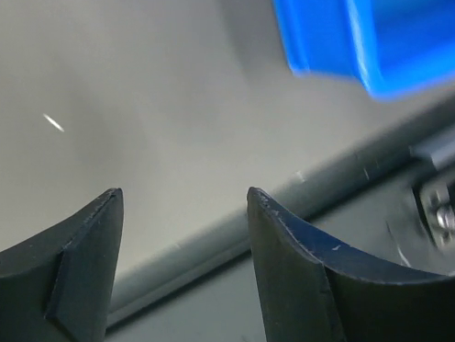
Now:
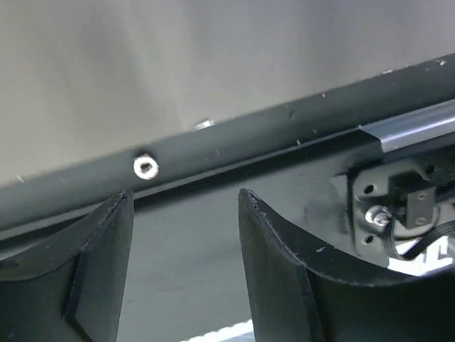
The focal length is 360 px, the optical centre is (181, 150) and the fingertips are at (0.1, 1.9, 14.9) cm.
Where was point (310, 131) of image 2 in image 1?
[373, 161]
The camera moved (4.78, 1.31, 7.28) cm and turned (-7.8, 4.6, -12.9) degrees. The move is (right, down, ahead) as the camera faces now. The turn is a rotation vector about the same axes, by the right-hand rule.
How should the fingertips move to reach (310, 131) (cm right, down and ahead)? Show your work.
Same point in image 1: (373, 161)
Lens distortion: small
With the camera's turn undone = (373, 161) rotated by (7.8, -4.6, 12.9) degrees = (336, 151)
Parallax in x = 336 - 310 = 26 px
Pixels from centre = 336 - 181 = 155 px
Depth = (focal length · move right - pixels from centre · move ahead) / parallax = (360 · 4.78 - 155 · 7.28) / 26 = (1720.8 - 1128.4) / 26 = 592.4 / 26 = 22.8 cm
Right of the camera = (x - centre x) · depth / focal length = (310 - 181) · 22.8 / 360 = 8.2 cm
Down from the camera = (y - centre y) · depth / focal length = (131 - 150) · 22.8 / 360 = -1.2 cm
From the fingertips = (right, down, depth) - fingertips = (8.2, -1.2, 22.8) - (0.1, 1.9, 14.9) = (8.1, -3.1, 7.9) cm
Is that point where the fingertips would close? no
